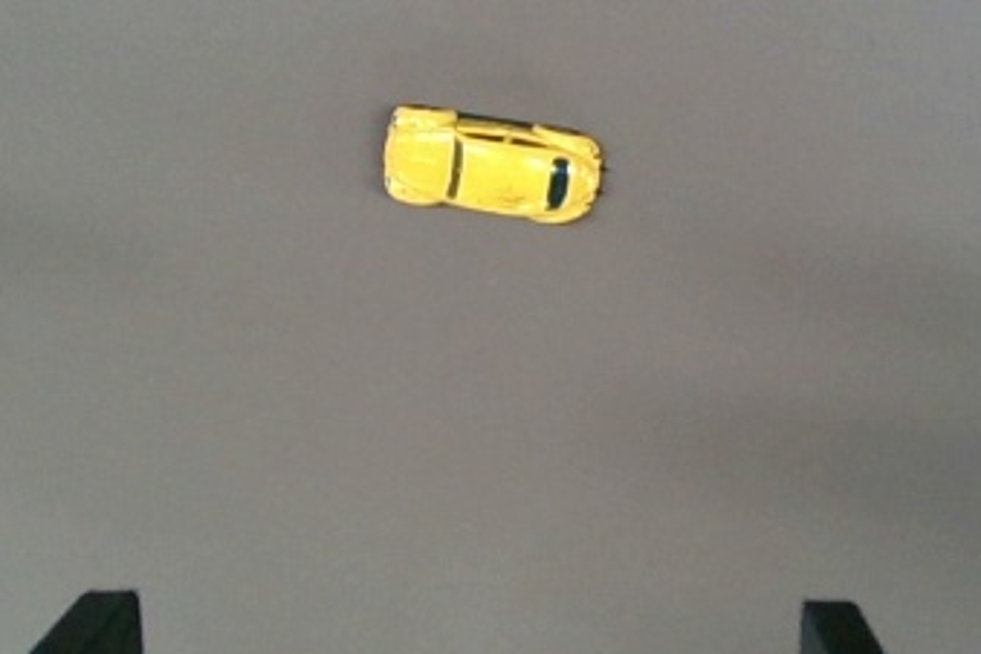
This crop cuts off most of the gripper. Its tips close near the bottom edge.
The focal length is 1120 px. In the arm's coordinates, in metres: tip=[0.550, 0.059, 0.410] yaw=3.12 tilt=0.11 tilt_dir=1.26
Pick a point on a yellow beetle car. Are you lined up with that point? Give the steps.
Yellow beetle car: pixel (447, 160)
Where the gripper would land: (547, 168)
Error right in the picture ~ -0.048 m
Error up in the picture ~ 0.004 m
Picture right, in the arm's axes = (cos(yaw), sin(yaw)) = (cos(3.12), sin(3.12)) = (-1.000, 0.022)
Picture up, in the arm's axes = (-sin(yaw), cos(yaw)) = (-0.022, -1.000)
Move = error right * picture right + error up * picture up = -0.048 * (-1.000, 0.022) + 0.004 * (-0.022, -1.000) = (0.048, -0.005) m
Goal = tip + move = (0.550, 0.059) + (0.048, -0.005) = (0.598, 0.054) m
Length of the move = sqrt(0.048**2 + (-0.005)**2) = 0.048 m
Lined up (within 0.02 m)? 0.048 >= 0.02, so no
